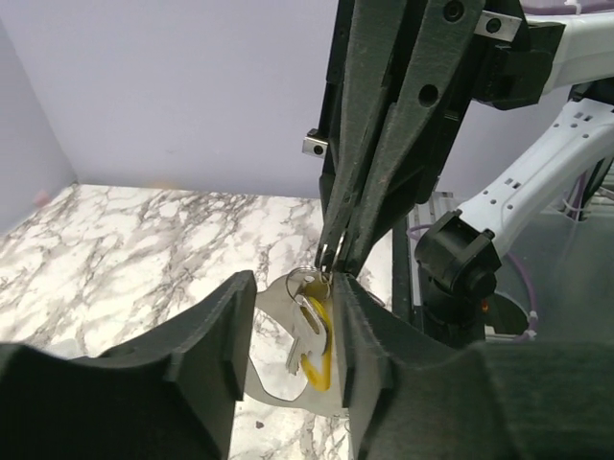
- Flicking between left and right images of a stereo camera here, which would appear to jump more: the yellow key near (x=325, y=357) or the flat silver tag near (x=271, y=376)?
= the yellow key
- Which of the flat silver tag near (x=271, y=376) or the yellow key near (x=325, y=357) could a straight wire from the camera reach using the shorter length?
= the yellow key
